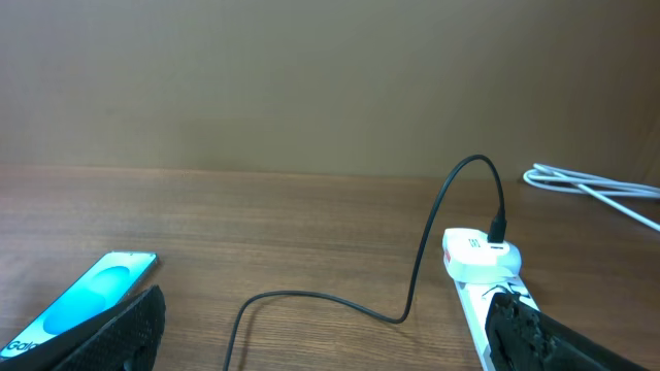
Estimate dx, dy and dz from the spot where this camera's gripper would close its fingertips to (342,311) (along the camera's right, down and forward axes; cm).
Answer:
(1.7, 9.4, 24.2)

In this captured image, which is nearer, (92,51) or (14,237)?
(14,237)

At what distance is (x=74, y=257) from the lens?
41.3 centimetres

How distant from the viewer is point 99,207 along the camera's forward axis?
1.733 ft

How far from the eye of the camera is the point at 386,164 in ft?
2.086

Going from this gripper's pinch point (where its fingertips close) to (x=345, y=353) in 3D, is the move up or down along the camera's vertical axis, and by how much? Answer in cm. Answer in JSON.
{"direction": "down", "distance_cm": 11.4}

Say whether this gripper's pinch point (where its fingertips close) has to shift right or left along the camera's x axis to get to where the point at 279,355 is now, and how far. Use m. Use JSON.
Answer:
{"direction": "left", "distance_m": 0.041}

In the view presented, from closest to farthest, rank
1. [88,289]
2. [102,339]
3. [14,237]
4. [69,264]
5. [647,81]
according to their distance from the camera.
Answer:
[102,339] → [88,289] → [69,264] → [14,237] → [647,81]

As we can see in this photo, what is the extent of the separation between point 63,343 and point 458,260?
1.090ft

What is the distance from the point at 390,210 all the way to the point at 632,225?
355 mm

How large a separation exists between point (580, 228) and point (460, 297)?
0.888ft

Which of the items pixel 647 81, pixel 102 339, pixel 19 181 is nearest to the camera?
pixel 102 339

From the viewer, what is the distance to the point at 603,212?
525 millimetres

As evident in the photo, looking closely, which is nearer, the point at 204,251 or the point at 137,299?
the point at 137,299

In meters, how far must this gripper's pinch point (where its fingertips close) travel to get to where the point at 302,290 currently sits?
0.283

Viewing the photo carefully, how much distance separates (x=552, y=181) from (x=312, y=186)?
43.9cm

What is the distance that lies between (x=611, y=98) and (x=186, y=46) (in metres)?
0.724

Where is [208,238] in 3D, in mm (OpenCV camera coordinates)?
(-159, 73, 452)

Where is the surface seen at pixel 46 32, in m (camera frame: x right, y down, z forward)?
(-0.486, -0.265, 0.576)

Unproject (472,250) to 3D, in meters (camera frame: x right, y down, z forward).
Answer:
(0.148, 0.067, 0.338)

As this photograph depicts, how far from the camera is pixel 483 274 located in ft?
1.078

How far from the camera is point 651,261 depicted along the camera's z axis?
414 millimetres

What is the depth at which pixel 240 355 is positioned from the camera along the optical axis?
0.956 feet

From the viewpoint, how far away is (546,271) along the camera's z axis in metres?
0.395

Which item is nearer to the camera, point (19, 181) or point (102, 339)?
point (102, 339)

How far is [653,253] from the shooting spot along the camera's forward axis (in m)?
0.430

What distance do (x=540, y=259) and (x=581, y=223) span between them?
14.0cm
